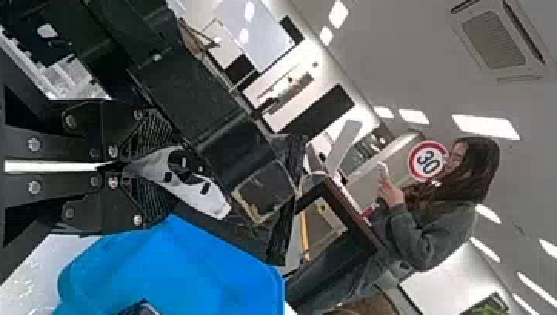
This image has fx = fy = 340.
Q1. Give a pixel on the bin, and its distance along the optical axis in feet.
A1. column 183, row 285, 1.5 feet

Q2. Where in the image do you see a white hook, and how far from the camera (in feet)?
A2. I don't see any white hook in this image.

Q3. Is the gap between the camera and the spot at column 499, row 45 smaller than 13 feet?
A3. yes

